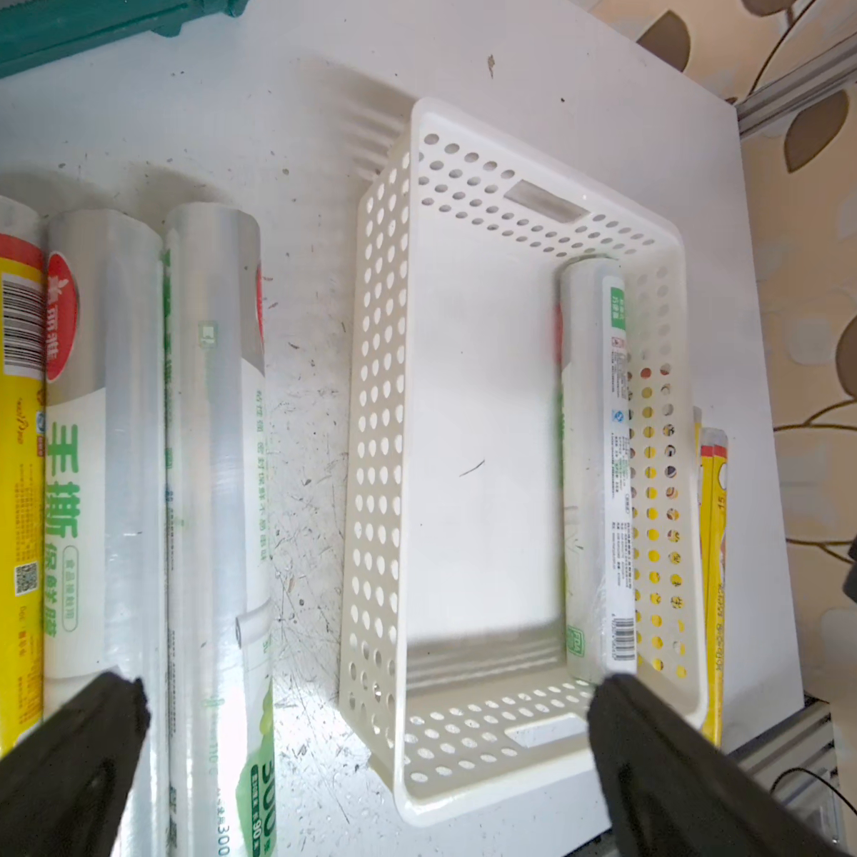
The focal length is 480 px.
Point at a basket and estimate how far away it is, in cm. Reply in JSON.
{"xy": [462, 700], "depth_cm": 30.1}
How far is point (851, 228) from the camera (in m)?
0.591
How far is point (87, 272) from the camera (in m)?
0.205
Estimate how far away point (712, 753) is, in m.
0.071
